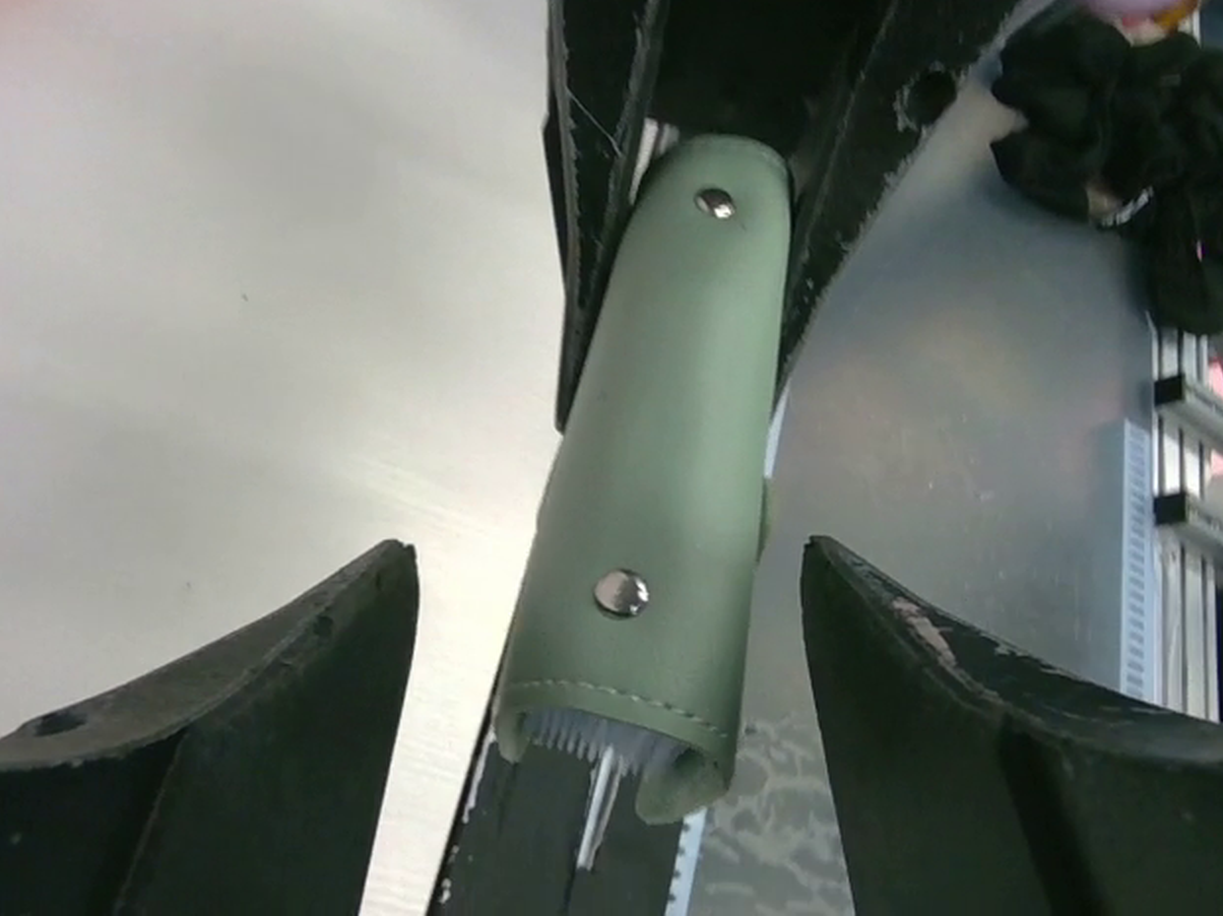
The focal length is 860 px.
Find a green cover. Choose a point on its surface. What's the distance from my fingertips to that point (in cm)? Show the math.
Where the fingertips would meet: at (605, 552), depth ≈ 14.9 cm
Green cover: at (652, 511), depth ≈ 11.6 cm
Forward = object depth − fingertip depth = 11.6 − 14.9 = -3.3 cm
Right of the fingertips ≈ 0.7 cm
Down from the fingertips ≈ -1.0 cm
Distance = √(forward² + right² + down²) = √((-3.3)² + 0.7² + (-1.0)²) = 3.5 cm
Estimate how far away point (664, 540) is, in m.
0.113
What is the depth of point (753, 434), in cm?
13.0
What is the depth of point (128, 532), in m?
0.351
